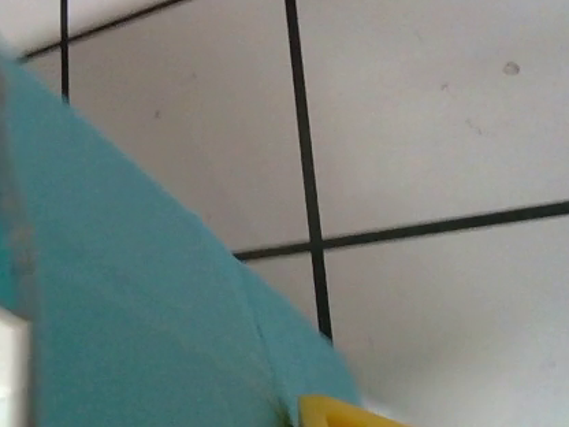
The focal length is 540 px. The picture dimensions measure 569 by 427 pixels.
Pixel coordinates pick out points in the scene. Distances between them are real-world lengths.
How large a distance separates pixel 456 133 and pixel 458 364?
6.5cm

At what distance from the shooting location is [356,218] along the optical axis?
0.16 metres

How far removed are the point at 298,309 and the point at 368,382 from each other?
2.9cm

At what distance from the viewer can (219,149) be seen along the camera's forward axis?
186 mm

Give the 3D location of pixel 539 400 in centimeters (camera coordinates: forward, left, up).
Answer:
(13.7, -6.5, -4.8)

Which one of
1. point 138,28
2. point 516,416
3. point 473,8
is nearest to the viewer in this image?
point 516,416

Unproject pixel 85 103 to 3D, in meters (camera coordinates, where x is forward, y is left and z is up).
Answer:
(0.213, 0.079, 0.044)

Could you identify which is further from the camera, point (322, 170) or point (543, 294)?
point (322, 170)

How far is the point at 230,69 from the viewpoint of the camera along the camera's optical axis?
0.621 ft

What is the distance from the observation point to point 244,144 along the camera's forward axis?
182 millimetres

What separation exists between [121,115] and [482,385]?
15.4cm

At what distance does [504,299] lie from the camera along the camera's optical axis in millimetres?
145

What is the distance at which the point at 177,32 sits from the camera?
201 millimetres

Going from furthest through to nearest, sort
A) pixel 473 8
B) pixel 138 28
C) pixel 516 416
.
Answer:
1. pixel 138 28
2. pixel 473 8
3. pixel 516 416

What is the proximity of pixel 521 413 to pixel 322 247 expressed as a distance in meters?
0.07

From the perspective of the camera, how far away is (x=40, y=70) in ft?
0.74

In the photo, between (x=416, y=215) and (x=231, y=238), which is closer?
(x=416, y=215)

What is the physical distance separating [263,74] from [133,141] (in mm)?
56

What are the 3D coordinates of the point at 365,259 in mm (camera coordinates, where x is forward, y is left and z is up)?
(160, -24, -14)

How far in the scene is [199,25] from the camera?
0.20 metres

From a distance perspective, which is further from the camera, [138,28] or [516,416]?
[138,28]

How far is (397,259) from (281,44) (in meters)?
0.08

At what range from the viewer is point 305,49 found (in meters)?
0.18
